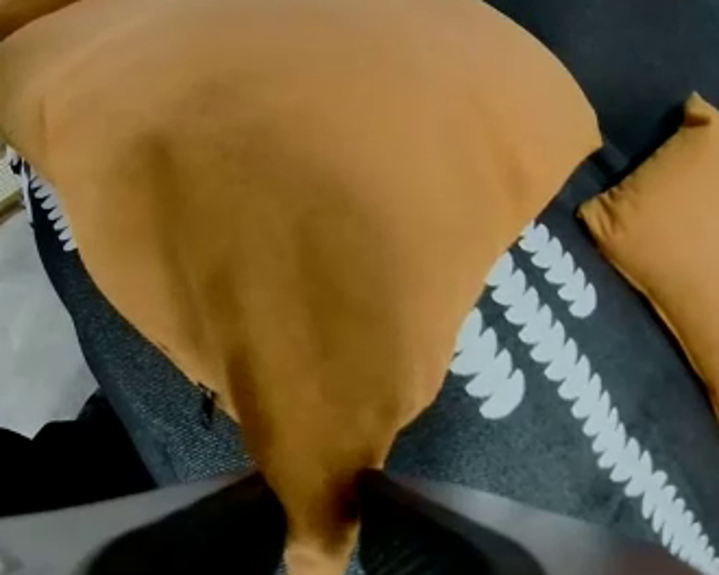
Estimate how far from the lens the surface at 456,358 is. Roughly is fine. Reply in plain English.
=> The photo places the surface at 456,358 at a depth of 216 millimeters.
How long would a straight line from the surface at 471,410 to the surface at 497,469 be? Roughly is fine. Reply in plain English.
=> Going straight from the surface at 471,410 to the surface at 497,469 covers 43 millimeters.
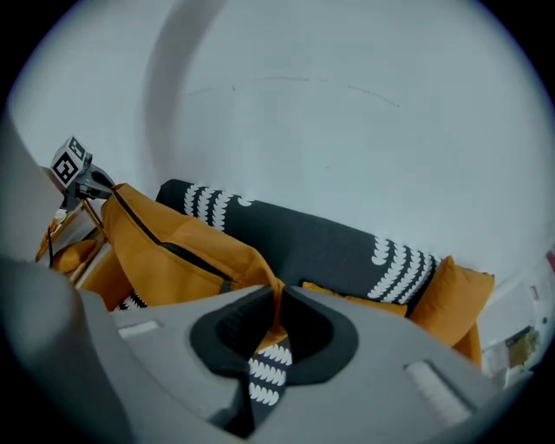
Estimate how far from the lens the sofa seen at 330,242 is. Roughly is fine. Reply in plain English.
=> The photo places the sofa seen at 330,242 at a depth of 316 millimeters.
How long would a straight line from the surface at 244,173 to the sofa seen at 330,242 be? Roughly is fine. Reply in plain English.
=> Going straight from the surface at 244,173 to the sofa seen at 330,242 covers 288 millimeters.
